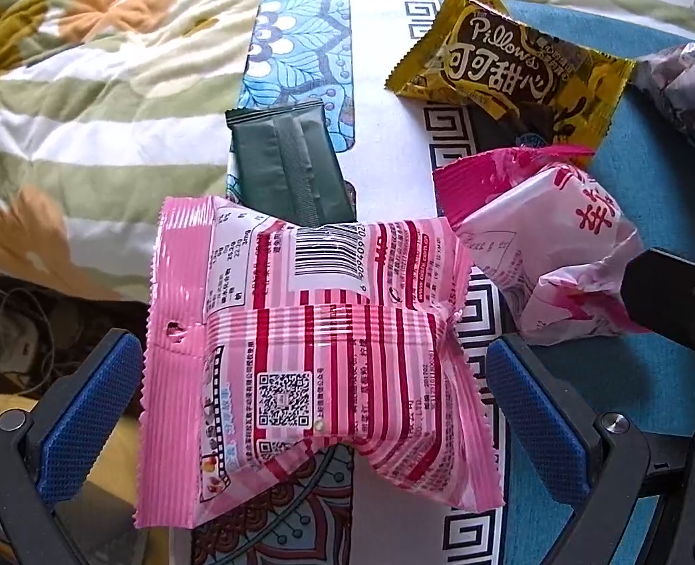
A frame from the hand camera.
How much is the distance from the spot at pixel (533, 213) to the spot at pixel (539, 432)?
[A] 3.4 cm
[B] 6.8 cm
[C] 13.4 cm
[B]
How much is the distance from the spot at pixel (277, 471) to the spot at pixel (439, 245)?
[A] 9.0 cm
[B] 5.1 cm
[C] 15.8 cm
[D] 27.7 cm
[A]
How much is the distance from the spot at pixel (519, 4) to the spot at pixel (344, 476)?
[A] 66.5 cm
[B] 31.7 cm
[B]
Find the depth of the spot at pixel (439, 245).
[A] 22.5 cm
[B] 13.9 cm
[B]
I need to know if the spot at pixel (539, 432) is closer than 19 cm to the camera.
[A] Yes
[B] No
[A]
